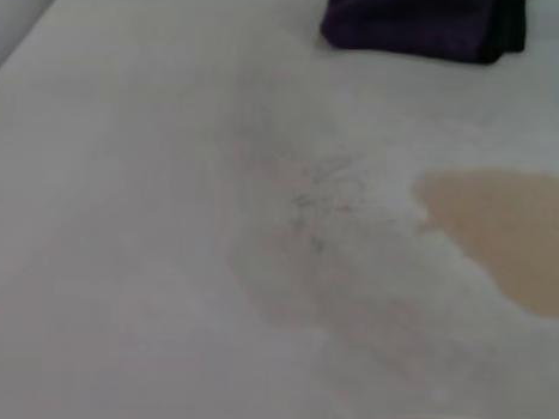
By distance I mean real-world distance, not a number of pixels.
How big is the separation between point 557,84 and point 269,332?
0.24 m

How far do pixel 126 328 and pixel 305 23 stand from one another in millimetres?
266

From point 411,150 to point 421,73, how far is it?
0.07m

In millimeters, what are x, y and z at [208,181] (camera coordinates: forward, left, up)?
(434, 42, 17)

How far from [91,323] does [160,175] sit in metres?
0.11

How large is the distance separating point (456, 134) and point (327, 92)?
0.09 m

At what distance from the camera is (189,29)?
54.2cm

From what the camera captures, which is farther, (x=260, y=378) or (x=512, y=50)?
(x=512, y=50)

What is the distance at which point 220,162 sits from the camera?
44.4cm

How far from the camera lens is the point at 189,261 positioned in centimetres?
39.5

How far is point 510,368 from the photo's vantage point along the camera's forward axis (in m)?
0.33

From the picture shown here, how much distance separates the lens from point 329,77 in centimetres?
48.4

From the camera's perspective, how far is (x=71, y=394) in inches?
13.77

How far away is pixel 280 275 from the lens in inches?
14.94

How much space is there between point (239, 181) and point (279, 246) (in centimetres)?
5.7

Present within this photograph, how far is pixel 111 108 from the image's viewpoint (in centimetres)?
49.4

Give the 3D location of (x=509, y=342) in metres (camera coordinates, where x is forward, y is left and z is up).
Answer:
(0.336, -0.105, -0.061)

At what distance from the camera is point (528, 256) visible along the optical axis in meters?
0.37

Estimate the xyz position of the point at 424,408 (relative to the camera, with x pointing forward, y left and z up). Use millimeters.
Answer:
(320, -64, -88)

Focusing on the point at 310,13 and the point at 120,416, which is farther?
the point at 310,13

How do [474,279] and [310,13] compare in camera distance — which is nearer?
[474,279]
